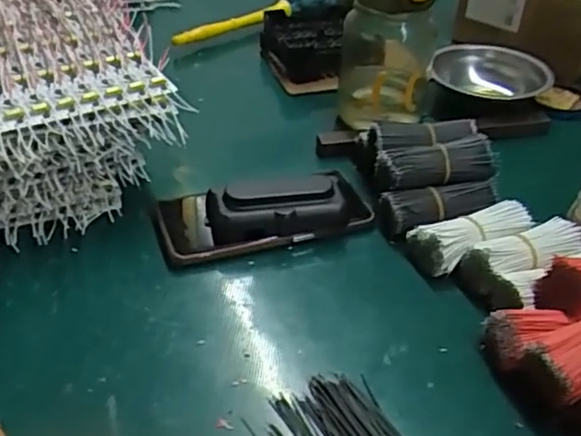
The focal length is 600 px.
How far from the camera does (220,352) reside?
1.228 feet

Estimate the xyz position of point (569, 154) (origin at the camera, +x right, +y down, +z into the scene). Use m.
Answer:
(0.278, -0.064, 0.595)

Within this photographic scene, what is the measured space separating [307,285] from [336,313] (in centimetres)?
3.4

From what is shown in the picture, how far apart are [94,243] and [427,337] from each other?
252 millimetres

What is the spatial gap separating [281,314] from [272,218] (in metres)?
0.08

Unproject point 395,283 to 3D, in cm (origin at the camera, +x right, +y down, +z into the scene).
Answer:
(7.6, 4.7, 42.9)

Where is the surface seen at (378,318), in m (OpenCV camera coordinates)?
(0.059, 0.068, 0.403)

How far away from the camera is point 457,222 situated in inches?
17.40

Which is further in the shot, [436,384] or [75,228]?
[75,228]

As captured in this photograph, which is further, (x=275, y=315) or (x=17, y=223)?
(x=17, y=223)

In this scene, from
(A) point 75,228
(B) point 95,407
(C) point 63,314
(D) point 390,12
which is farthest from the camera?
(D) point 390,12

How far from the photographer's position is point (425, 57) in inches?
23.92

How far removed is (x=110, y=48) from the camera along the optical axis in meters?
0.51

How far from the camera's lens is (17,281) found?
0.42 m

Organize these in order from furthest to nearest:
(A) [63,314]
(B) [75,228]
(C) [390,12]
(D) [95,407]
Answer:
1. (C) [390,12]
2. (B) [75,228]
3. (A) [63,314]
4. (D) [95,407]

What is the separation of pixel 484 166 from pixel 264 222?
0.18 metres

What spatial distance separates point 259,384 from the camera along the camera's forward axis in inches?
14.00

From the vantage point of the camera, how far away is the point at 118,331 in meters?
0.38

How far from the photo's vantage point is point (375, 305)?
0.41m

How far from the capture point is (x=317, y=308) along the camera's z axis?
0.41m

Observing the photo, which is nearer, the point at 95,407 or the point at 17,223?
the point at 95,407

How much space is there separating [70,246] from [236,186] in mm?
131

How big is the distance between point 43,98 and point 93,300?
15.6 centimetres
